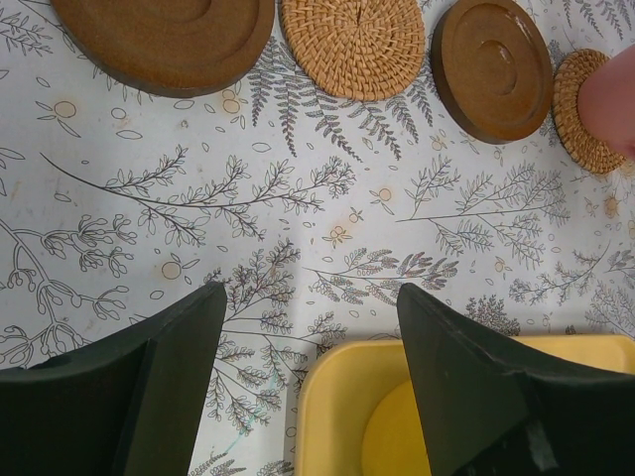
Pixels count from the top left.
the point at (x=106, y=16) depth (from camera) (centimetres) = 17.7
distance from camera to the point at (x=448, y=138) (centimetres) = 26.6
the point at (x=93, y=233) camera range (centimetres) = 18.0
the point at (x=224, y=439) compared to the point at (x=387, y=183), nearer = point at (x=224, y=439)
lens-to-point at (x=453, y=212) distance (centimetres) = 26.5
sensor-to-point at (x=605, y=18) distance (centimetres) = 34.5
